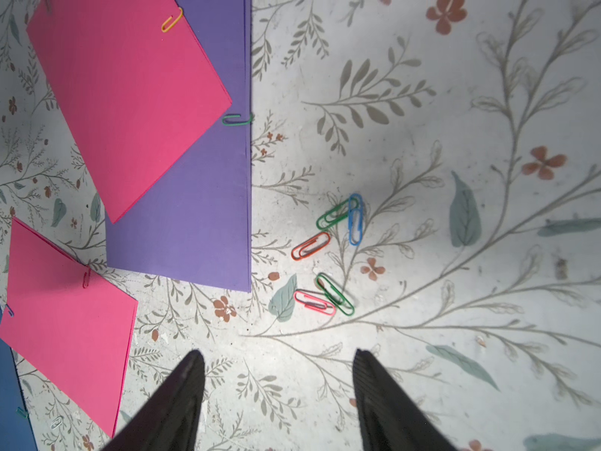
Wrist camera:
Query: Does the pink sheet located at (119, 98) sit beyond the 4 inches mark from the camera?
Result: Yep.
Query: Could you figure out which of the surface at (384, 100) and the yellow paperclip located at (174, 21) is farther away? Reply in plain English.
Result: The yellow paperclip located at (174, 21) sits farther back.
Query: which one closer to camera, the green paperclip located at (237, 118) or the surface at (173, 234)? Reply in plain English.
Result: That's the green paperclip located at (237, 118).
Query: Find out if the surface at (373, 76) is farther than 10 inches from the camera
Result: Nope.
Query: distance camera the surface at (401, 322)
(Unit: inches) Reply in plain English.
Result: About 5.8 inches from the camera.
